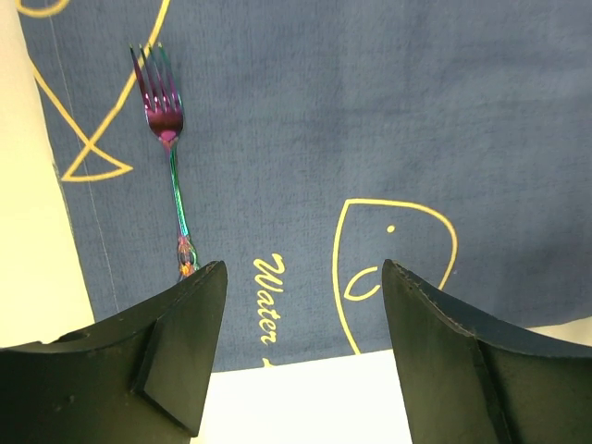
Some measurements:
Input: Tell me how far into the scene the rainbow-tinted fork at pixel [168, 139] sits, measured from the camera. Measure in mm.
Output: 268
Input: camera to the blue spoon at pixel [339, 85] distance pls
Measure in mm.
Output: No blue spoon in this image
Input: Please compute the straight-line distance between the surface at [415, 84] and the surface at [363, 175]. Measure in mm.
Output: 80
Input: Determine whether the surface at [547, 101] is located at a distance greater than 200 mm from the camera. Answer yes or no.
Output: Yes
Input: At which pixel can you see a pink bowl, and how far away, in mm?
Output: No pink bowl in this image
